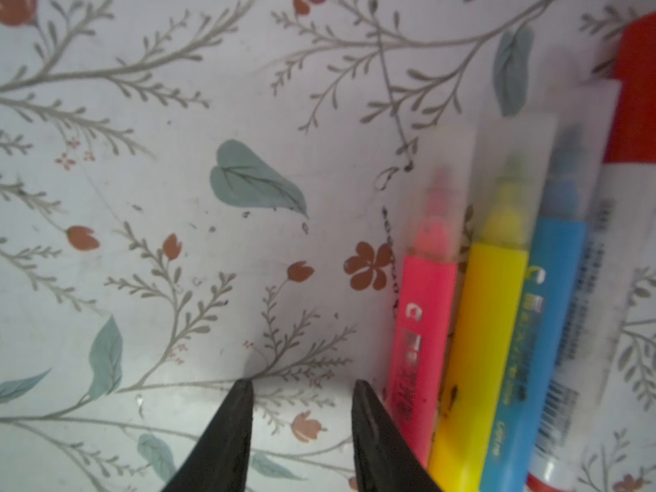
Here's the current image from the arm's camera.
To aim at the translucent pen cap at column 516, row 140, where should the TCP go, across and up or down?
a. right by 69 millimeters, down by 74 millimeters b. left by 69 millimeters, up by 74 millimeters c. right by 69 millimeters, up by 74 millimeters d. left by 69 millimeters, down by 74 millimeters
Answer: c.
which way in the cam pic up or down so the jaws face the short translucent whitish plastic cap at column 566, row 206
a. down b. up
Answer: b.
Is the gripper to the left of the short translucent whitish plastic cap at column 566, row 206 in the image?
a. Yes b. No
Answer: a.
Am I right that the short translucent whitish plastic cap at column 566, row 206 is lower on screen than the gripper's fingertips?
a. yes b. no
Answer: b.
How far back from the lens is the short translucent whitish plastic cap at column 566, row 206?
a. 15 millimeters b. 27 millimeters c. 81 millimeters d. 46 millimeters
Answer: c.
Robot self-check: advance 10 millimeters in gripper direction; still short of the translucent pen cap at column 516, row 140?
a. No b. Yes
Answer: b.
